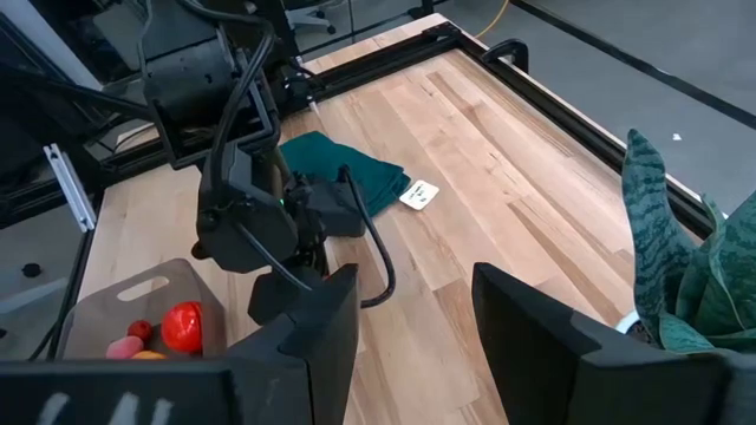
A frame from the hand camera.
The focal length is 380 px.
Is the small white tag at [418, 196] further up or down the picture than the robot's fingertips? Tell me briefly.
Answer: In the picture, the small white tag at [418, 196] appears further up.
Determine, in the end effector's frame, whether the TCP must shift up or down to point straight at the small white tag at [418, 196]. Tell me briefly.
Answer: Go down.
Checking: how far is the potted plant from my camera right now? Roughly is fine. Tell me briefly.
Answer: Looks like 22 cm.
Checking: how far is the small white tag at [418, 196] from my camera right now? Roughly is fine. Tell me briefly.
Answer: Looks like 52 cm.
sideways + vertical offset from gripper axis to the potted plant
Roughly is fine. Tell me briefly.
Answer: Slide 17 cm to the right and 6 cm down.
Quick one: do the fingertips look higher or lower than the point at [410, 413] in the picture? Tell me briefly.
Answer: In the picture, the fingertips appear higher than the point at [410, 413].
